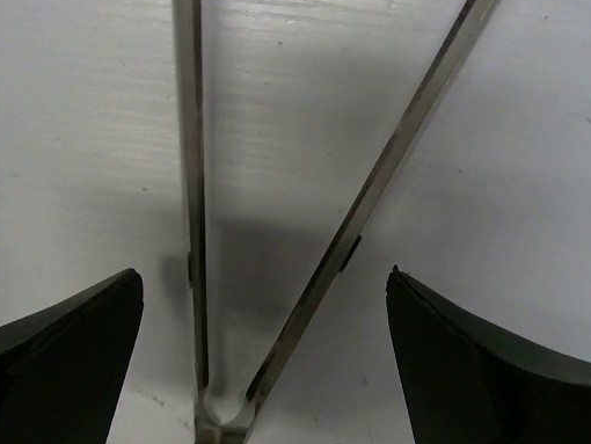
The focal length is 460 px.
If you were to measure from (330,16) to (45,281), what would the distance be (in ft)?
0.446

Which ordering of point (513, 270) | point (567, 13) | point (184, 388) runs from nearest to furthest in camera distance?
1. point (567, 13)
2. point (513, 270)
3. point (184, 388)

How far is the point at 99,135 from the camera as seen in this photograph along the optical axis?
0.480 ft

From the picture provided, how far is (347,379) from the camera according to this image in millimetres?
178

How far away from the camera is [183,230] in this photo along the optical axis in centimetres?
15.7

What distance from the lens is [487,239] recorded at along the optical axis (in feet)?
0.506

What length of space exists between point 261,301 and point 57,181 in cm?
8.2

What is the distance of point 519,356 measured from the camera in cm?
8.1

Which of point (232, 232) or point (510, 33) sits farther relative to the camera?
point (232, 232)

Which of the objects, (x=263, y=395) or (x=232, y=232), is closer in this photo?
(x=232, y=232)

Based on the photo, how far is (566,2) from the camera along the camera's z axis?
129mm

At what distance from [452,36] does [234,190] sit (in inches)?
3.18

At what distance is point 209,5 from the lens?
5.18 inches

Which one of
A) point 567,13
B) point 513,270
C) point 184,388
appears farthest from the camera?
point 184,388

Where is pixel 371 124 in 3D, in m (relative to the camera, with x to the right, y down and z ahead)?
(0.024, -0.030, 0.143)

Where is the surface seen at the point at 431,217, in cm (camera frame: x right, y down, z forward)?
(4.5, -0.2, 15.2)

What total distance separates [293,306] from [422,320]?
6.2cm

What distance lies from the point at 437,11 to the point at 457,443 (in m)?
0.112

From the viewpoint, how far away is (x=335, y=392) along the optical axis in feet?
0.590

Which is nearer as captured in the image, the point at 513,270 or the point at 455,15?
the point at 455,15

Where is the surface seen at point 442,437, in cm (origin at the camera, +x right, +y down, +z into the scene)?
(3.3, 4.8, 10.0)

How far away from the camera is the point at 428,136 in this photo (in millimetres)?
143

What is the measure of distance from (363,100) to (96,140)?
87mm
